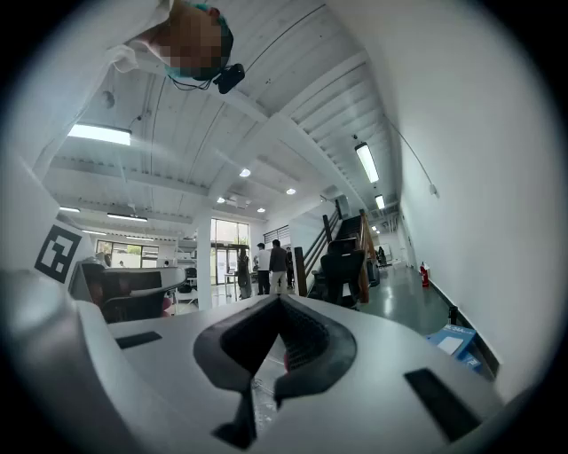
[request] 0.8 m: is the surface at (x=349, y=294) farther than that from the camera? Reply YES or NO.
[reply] YES
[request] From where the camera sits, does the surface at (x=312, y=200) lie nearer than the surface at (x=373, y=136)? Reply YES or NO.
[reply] NO
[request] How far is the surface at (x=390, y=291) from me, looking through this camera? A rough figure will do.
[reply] 2.2 m
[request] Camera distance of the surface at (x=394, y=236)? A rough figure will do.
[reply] 4.5 m
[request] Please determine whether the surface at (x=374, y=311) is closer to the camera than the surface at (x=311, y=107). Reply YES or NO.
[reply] NO
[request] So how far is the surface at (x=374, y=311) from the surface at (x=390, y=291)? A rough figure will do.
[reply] 1.1 m
